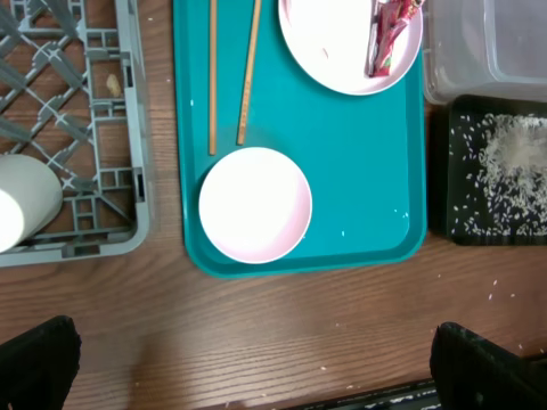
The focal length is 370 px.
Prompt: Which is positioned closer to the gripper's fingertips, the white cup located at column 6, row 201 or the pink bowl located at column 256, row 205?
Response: The white cup

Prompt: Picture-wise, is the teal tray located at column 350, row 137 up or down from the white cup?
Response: Up

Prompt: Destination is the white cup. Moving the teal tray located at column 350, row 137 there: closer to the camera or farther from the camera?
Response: Closer

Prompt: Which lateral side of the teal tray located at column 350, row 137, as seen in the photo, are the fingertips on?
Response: Left

